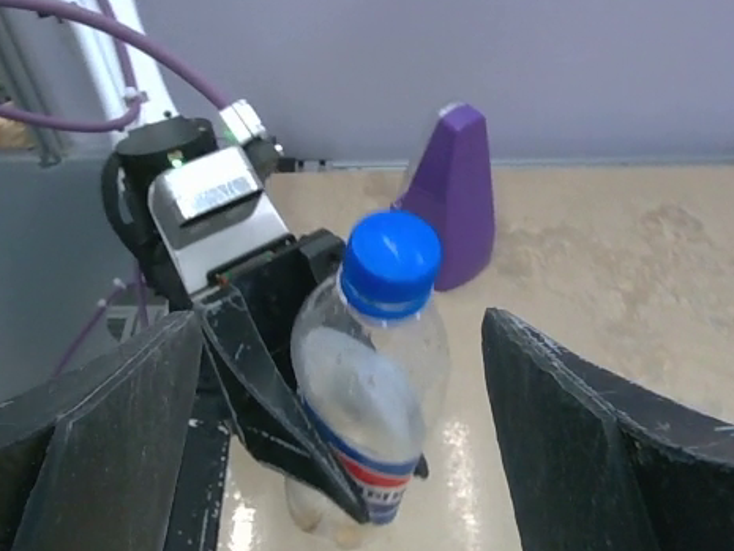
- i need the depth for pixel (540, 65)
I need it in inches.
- 31 in
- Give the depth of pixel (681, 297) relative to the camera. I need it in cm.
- 69 cm
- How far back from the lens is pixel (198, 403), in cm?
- 60 cm
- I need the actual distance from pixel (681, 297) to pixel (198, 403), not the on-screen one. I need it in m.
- 0.53 m
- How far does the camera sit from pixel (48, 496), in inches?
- 3 in
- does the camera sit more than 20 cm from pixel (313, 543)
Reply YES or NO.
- YES
